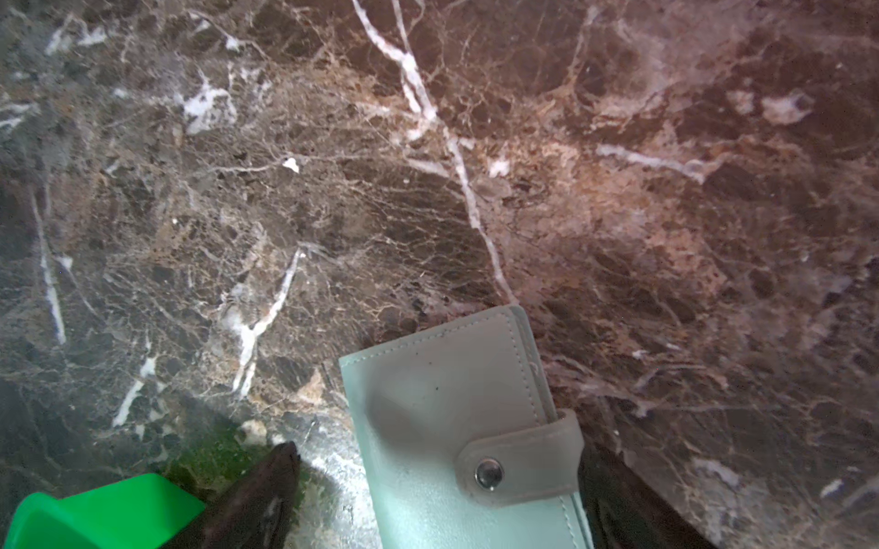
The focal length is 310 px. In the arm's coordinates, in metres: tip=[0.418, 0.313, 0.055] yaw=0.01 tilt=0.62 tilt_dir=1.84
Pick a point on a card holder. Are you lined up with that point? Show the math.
Card holder: pixel (452, 417)
Where the gripper would land if lowered straight down: (444, 434)
Error right in the picture ≈ 0.003 m
Error up in the picture ≈ 0.006 m
Picture right, in the arm's axes = (cos(yaw), sin(yaw)) = (cos(0.01), sin(0.01)) = (1.000, 0.010)
Picture up, in the arm's axes = (-sin(yaw), cos(yaw)) = (-0.010, 1.000)
Move = error right × picture right + error up × picture up = 0.003 × (1.000, 0.010) + 0.006 × (-0.010, 1.000) = (0.003, 0.006) m
Target = tip + move = (0.418, 0.313) + (0.003, 0.006) = (0.421, 0.319) m
Distance to move = √(0.003² + 0.006²) = 0.007 m
Lined up (within 0.02 m)? 0.007 < 0.02, so yes
